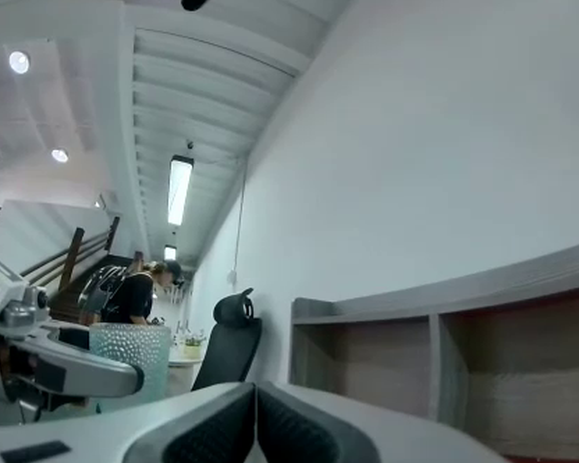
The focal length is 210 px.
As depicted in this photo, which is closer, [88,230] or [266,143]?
[266,143]

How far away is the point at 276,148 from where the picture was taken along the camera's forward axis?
131.4 centimetres

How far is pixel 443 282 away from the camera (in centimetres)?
31.3

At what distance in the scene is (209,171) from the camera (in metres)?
2.18

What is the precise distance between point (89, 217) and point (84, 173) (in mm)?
1356

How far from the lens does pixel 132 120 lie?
4.885 feet

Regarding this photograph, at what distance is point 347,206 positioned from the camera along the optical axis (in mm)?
614

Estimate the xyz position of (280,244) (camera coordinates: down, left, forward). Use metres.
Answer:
(0.054, 0.038, 0.923)

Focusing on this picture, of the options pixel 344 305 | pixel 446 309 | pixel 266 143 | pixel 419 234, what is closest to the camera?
pixel 446 309

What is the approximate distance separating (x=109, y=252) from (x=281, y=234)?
5.68 m

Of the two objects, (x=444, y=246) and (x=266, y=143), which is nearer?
(x=444, y=246)

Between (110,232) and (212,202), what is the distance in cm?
412.7

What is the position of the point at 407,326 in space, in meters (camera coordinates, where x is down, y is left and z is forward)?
(0.164, -0.225, 0.349)

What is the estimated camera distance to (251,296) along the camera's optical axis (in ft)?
3.45

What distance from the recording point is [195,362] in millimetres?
1055

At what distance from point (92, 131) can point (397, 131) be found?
5.37 m

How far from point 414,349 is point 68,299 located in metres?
4.83

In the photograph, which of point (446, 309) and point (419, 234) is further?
point (419, 234)

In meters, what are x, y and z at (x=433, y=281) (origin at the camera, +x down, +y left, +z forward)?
(0.078, -0.260, 0.344)

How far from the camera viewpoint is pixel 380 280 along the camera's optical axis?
1.457ft

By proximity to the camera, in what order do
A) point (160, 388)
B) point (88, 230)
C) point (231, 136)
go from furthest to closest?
point (88, 230) → point (231, 136) → point (160, 388)

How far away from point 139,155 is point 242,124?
1.14 meters

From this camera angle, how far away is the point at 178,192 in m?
1.90
